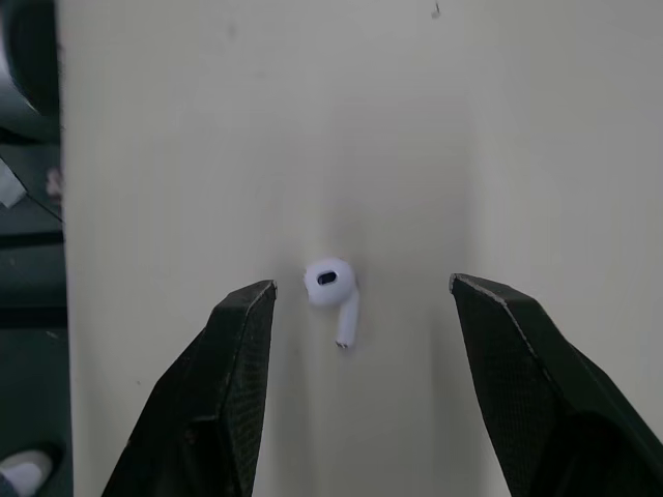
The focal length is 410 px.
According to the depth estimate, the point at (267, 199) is 5.4 inches from the camera.
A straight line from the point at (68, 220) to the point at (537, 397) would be 5.9 inches long.
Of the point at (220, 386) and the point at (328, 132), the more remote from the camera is the point at (328, 132).
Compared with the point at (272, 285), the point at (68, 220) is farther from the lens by 1.1 inches.
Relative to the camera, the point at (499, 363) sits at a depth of 3.0 inches.
